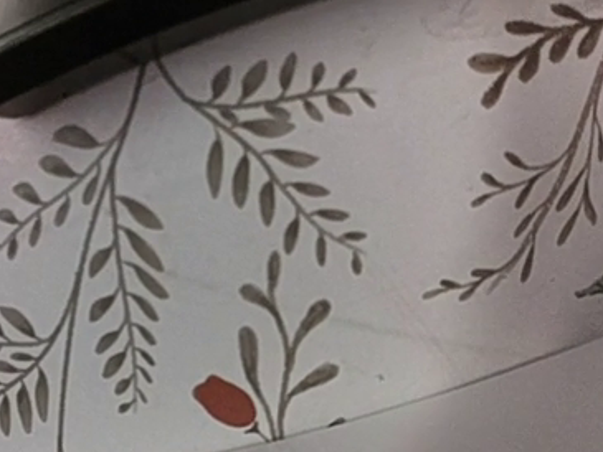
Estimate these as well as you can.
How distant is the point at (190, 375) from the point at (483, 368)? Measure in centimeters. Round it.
Around 5 cm.
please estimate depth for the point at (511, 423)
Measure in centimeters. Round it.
Around 7 cm.
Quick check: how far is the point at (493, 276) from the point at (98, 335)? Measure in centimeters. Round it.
Around 6 cm.
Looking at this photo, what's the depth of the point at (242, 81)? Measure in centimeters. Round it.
Around 8 cm.
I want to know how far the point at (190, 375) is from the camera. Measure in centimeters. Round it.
Around 9 cm.
